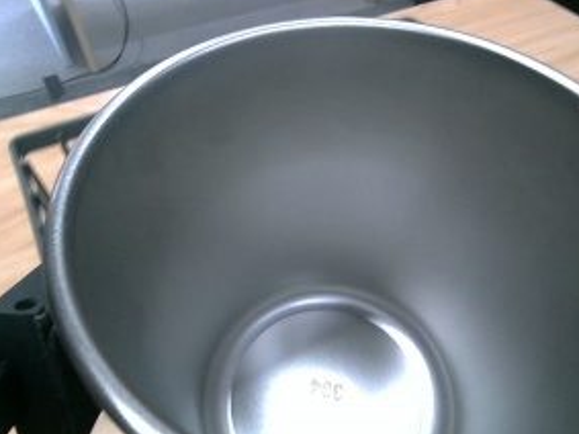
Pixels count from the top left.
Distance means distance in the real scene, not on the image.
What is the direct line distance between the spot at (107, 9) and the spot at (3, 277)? ~1.77 m
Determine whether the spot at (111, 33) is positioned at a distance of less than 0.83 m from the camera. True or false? false
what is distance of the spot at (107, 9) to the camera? The spot at (107, 9) sits about 1.74 m away.
